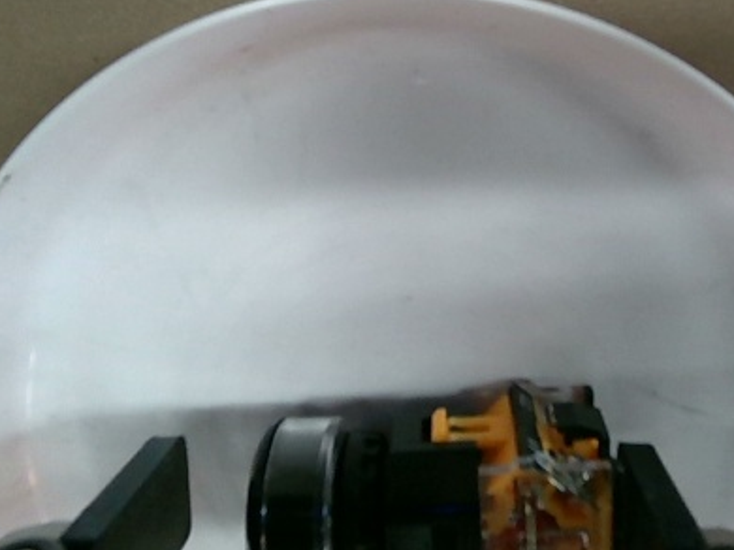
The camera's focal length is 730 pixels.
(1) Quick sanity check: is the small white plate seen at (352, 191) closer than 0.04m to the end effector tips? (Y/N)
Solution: N.
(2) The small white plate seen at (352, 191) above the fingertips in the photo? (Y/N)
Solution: Y.
